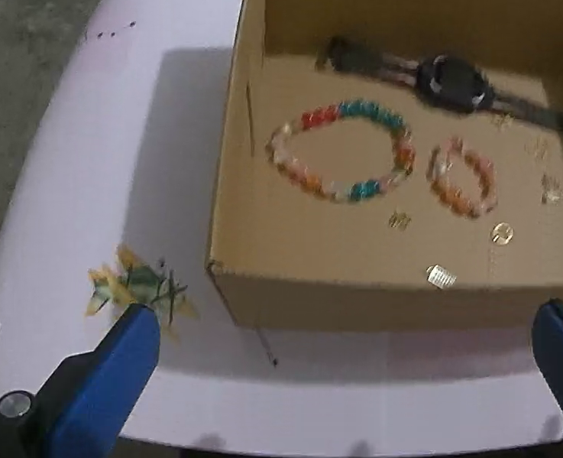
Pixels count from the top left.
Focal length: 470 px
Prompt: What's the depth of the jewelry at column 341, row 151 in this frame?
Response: 11.9 inches

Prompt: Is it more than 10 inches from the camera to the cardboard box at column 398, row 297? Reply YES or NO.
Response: NO

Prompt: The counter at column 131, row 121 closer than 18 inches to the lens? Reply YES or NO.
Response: YES

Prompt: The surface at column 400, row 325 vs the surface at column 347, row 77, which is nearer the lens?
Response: the surface at column 400, row 325

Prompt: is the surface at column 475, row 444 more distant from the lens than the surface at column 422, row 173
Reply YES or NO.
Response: NO

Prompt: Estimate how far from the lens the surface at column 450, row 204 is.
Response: 11.3 inches

